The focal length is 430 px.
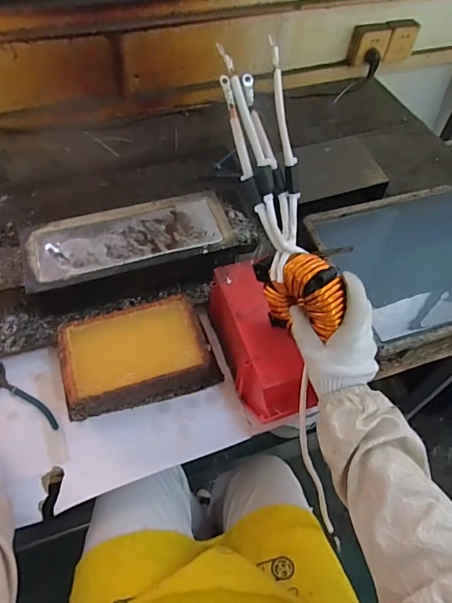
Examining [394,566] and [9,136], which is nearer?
[394,566]

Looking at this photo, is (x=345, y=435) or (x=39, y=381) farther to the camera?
(x=39, y=381)

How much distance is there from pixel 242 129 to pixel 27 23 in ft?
2.318

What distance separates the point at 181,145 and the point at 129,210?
321mm

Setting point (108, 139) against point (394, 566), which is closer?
point (394, 566)

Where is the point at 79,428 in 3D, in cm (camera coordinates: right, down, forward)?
(-21.0, 18.2, 62.3)

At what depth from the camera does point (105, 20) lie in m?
0.920

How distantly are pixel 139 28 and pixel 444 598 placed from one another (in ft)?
3.570

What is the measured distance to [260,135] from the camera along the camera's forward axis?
0.482 m

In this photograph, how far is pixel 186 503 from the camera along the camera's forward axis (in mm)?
686

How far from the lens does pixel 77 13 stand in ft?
2.958

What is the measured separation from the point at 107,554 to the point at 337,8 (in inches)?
48.65

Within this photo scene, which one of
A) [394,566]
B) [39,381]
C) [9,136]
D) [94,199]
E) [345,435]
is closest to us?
[394,566]

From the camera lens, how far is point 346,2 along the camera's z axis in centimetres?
105.8

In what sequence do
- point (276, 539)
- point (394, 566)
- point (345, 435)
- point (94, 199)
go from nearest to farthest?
point (394, 566), point (345, 435), point (276, 539), point (94, 199)

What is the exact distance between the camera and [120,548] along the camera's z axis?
0.568 meters

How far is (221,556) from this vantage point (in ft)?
1.809

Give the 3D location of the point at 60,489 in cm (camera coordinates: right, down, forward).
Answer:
(-22.0, 25.0, 57.8)

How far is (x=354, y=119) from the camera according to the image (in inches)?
44.51

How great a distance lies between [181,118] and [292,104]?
0.309 meters

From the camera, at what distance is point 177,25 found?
0.970 m

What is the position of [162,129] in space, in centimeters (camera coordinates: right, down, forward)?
(-15.4, -41.6, 105.5)

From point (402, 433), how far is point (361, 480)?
64 millimetres
